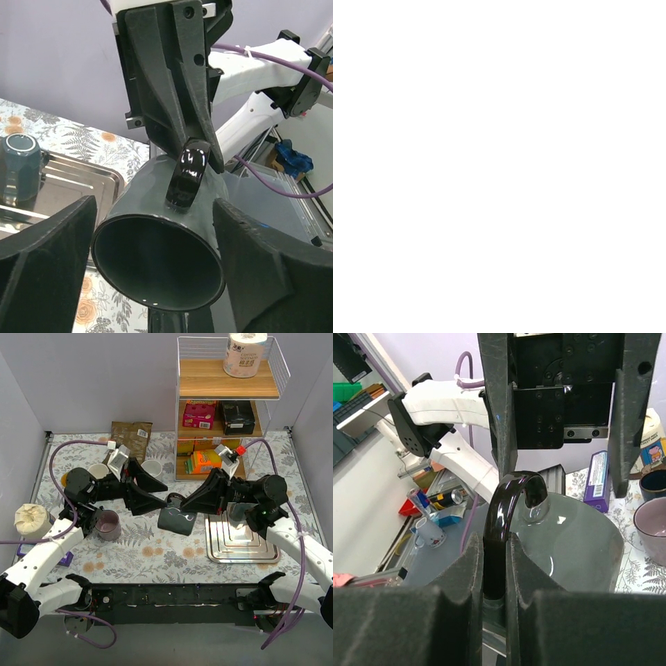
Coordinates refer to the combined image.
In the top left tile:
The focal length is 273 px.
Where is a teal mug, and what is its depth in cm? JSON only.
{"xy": [17, 170], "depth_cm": 46.4}
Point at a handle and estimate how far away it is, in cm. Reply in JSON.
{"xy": [188, 173], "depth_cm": 14.4}
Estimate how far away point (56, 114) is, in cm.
78.0
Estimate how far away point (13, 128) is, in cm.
64.5
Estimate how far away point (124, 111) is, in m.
0.79
